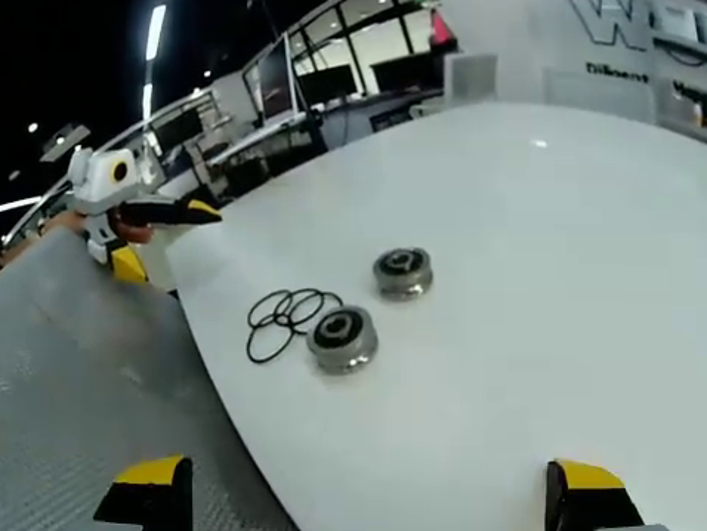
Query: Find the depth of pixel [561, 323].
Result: 155 mm.
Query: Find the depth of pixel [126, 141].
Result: 3931 mm.
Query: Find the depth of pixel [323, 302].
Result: 238 mm.
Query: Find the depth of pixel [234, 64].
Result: 4142 mm.
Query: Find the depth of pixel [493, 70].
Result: 1429 mm.
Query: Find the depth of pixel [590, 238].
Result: 209 mm.
